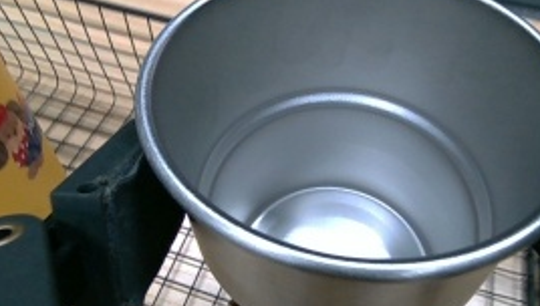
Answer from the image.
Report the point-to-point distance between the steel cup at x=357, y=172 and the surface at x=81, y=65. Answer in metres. 0.23
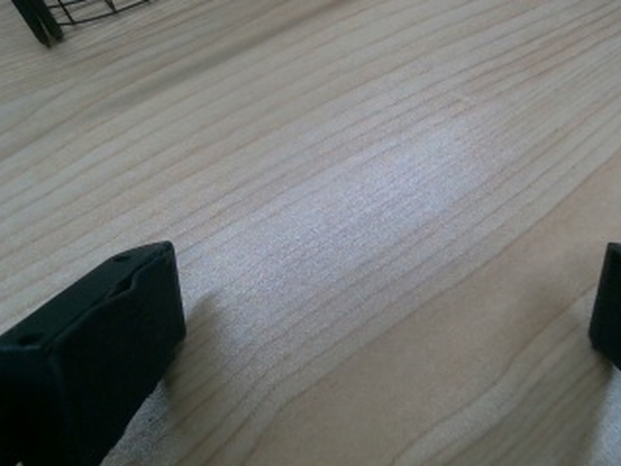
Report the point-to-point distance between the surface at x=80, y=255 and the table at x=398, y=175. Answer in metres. 0.09
